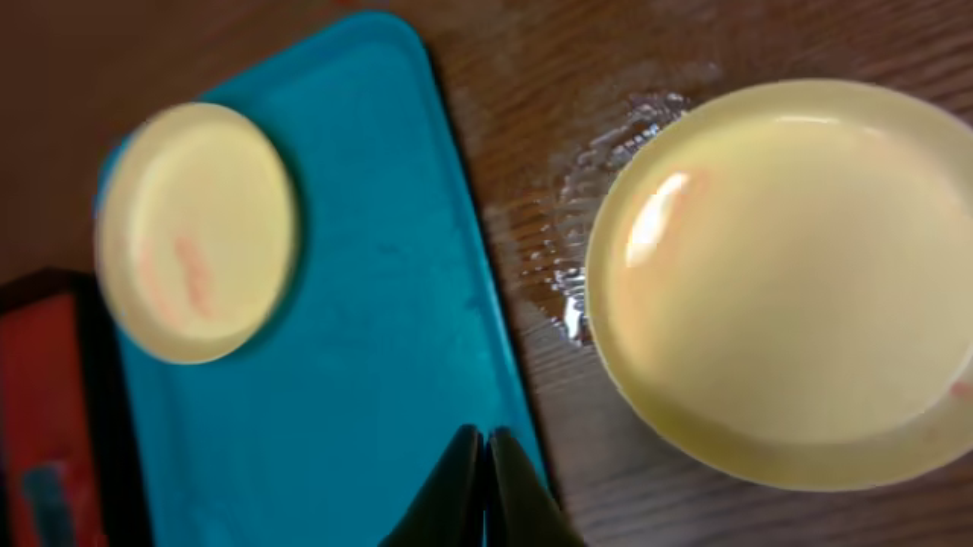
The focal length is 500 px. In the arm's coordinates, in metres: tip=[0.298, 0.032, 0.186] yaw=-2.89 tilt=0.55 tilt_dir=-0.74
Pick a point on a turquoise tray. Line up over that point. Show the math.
Turquoise tray: pixel (295, 432)
Spot straight below the gripper: (591, 343)
Error right in the image ≈ -0.199 m
Error up in the image ≈ -0.071 m
Image right, in the arm's axes = (cos(yaw), sin(yaw)) = (cos(-2.89), sin(-2.89)) = (-0.969, -0.249)
Image up, in the arm's axes = (-sin(yaw), cos(yaw)) = (0.249, -0.969)
Move = error right × image right + error up × image up = -0.199 × (-0.969, -0.249) + (-0.071) × (0.249, -0.969) = (0.175, 0.118) m
New position = tip + move = (0.298, 0.032) + (0.175, 0.118) = (0.473, 0.150) m
Distance to move = √(0.175² + 0.118²) = 0.211 m
Lined up to begin with (within 0.02 m)? 0.211 ≥ 0.02, so no
